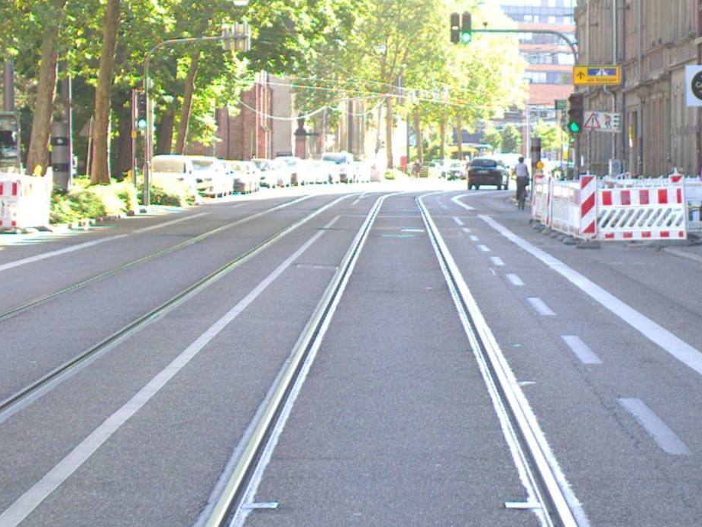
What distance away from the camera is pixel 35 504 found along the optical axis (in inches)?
450

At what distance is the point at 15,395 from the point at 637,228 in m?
29.7

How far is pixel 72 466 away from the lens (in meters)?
13.0

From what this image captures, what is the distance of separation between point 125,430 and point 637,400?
3.76 metres

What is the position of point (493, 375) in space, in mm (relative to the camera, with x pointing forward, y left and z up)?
(18546, -1010, -785)

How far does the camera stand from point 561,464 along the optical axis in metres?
13.5

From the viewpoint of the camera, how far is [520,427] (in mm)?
15044

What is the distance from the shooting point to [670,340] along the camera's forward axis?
2203 centimetres

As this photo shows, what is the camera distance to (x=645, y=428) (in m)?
14.9

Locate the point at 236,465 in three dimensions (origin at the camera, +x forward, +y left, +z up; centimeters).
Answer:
(1324, 58, -101)

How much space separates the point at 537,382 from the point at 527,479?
5.35 m

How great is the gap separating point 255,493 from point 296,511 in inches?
25.9

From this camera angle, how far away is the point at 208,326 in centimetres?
2332

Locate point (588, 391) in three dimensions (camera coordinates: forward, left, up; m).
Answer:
(17.24, -1.57, -0.84)

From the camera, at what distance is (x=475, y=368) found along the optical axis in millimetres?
19294

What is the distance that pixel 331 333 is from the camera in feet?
74.9
